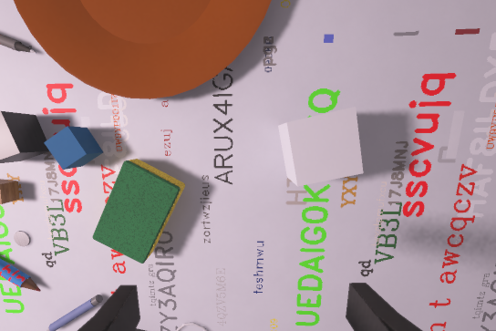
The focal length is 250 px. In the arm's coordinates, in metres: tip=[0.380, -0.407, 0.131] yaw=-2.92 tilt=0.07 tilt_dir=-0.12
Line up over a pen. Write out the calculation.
Pen: pixel (75, 313)
Going straight down, the gripper lands at: (243, 212)
Gap right in the image ≈ -0.196 m
Gap up in the image ≈ -0.121 m
Image right, in the arm's axes = (cos(yaw), sin(yaw)) = (cos(-2.92), sin(-2.92)) = (-0.976, -0.220)
Image up, in the arm's axes = (-sin(yaw), cos(yaw)) = (0.220, -0.976)
Move = gap right × image right + gap up × image up = -0.196 × (-0.976, -0.220) + (-0.121) × (0.220, -0.976) = (0.165, 0.161) m
Goal = tip + move = (0.380, -0.407) + (0.165, 0.161) = (0.545, -0.246) m
Length of the move = √(0.165² + 0.161²) = 0.231 m
Lined up already (within 0.02 m)? 0.231 ≥ 0.02, so no
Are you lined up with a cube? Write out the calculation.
Cube: pixel (322, 147)
Going straight down, the gripper lands at: (243, 212)
Gap right in the image ≈ 0.062 m
Gap up in the image ≈ 0.069 m
Image right, in the arm's axes = (cos(yaw), sin(yaw)) = (cos(-2.92), sin(-2.92)) = (-0.976, -0.220)
Image up, in the arm's axes = (-sin(yaw), cos(yaw)) = (0.220, -0.976)
Move = gap right × image right + gap up × image up = 0.062 × (-0.976, -0.220) + 0.069 × (0.220, -0.976) = (-0.045, -0.081) m
Goal = tip + move = (0.380, -0.407) + (-0.045, -0.081) = (0.335, -0.488) m
Length of the move = √((-0.045)² + (-0.081)²) = 0.093 m
Lined up (within 0.02 m)? 0.093 ≥ 0.02, so no
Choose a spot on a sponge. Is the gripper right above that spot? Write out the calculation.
Sponge: pixel (138, 210)
Going straight down, the gripper lands at: (243, 212)
Gap right in the image ≈ -0.101 m
Gap up in the image ≈ 0.010 m
Image right, in the arm's axes = (cos(yaw), sin(yaw)) = (cos(-2.92), sin(-2.92)) = (-0.976, -0.220)
Image up, in the arm's axes = (-sin(yaw), cos(yaw)) = (0.220, -0.976)
Move = gap right × image right + gap up × image up = -0.101 × (-0.976, -0.220) + 0.010 × (0.220, -0.976) = (0.101, 0.012) m
Goal = tip + move = (0.380, -0.407) + (0.101, 0.012) = (0.481, -0.395) m
Length of the move = √(0.101² + 0.012²) = 0.102 m
Lined up (within 0.02 m)? 0.102 ≥ 0.02, so no
